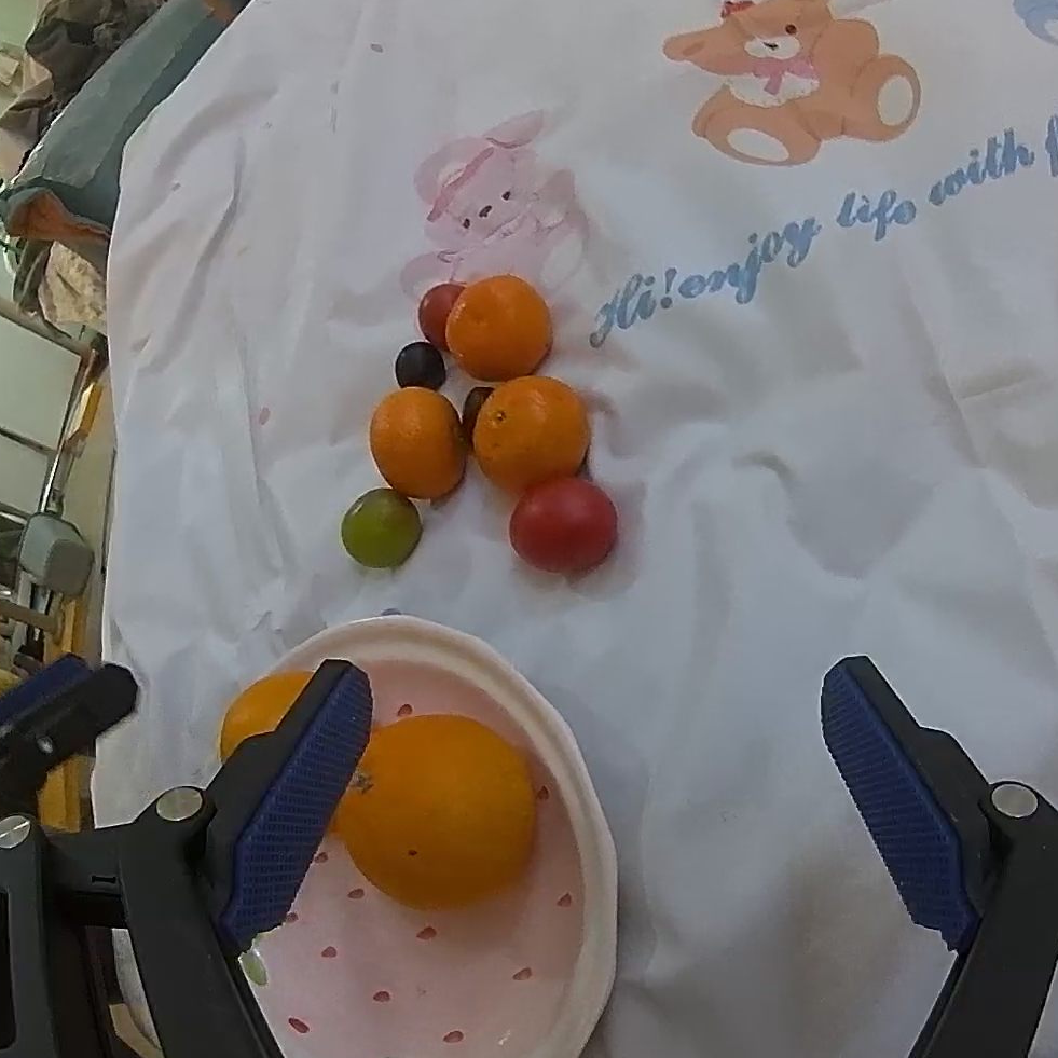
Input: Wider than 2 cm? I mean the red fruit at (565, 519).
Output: Yes.
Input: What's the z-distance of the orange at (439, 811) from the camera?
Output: 16.6 cm.
